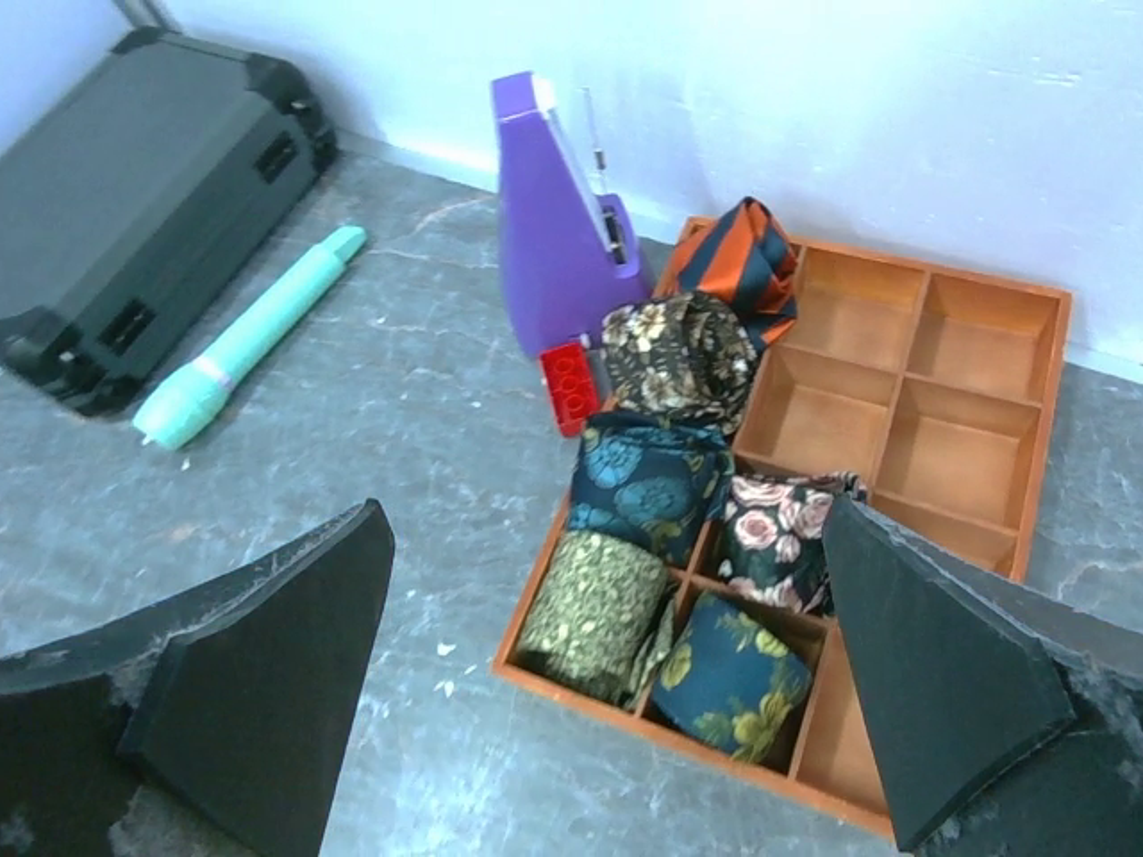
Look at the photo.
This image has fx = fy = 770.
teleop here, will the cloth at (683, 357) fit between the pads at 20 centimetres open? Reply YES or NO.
YES
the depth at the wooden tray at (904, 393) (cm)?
~49.9 centimetres
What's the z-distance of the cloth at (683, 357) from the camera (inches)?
~17.9 inches
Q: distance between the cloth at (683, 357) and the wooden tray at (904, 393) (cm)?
~15.5 centimetres
